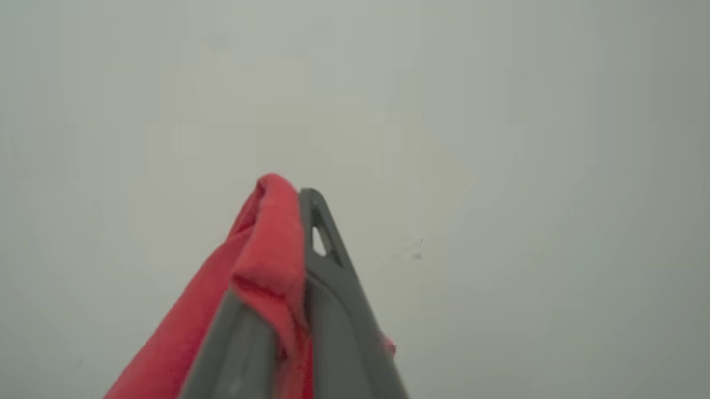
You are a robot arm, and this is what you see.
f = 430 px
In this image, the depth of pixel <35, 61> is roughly 38.1 centimetres.
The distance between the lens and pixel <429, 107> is 46.0 centimetres.
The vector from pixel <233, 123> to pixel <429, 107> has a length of 21.1 centimetres.
